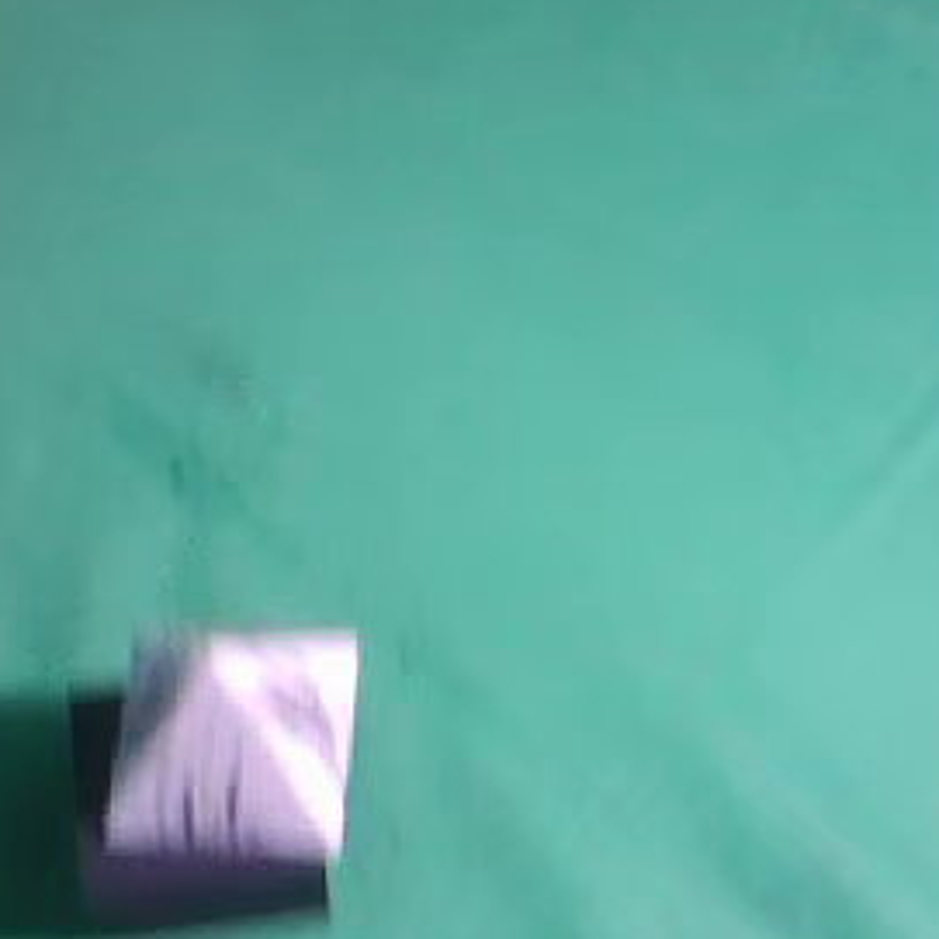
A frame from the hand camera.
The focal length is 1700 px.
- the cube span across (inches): 3
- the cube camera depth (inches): 17
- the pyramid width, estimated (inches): 2
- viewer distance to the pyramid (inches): 16
